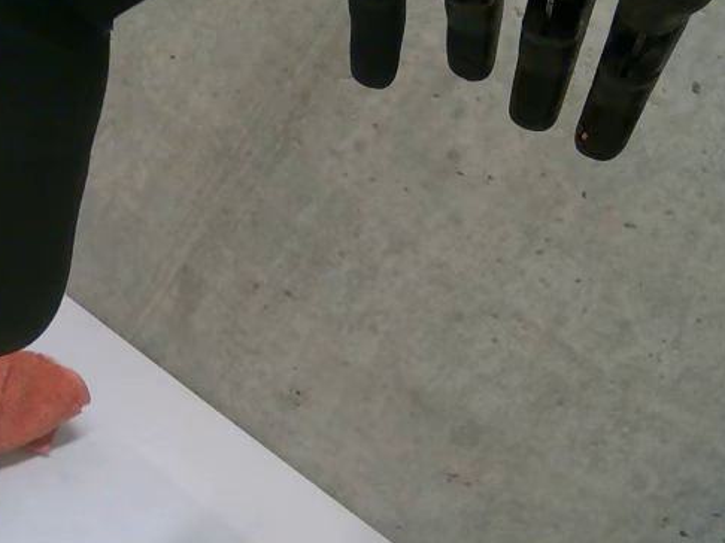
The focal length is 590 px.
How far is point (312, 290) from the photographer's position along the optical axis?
2.233 feet

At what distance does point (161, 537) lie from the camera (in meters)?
0.463

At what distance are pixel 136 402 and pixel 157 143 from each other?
30.3cm

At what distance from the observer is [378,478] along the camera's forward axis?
0.680 m

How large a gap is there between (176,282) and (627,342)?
0.517 meters

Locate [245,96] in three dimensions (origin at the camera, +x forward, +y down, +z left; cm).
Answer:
(68.1, -20.2, 13.5)

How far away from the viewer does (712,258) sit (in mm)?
613

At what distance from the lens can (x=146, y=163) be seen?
0.705 metres

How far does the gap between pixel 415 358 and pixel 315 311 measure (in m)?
0.127

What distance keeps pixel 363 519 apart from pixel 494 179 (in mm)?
418

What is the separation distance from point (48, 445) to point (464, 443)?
1.385 feet

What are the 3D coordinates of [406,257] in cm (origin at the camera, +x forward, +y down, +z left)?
(66.2, -1.6, -4.9)

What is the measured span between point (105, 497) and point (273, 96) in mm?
450

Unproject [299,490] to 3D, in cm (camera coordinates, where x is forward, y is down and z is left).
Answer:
(65.7, 24.8, 7.2)

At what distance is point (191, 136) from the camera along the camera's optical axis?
2.277 ft

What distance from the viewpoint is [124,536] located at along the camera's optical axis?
0.440 metres

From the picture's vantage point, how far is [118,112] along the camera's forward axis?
70.7 centimetres

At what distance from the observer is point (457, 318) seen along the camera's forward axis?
0.656 meters
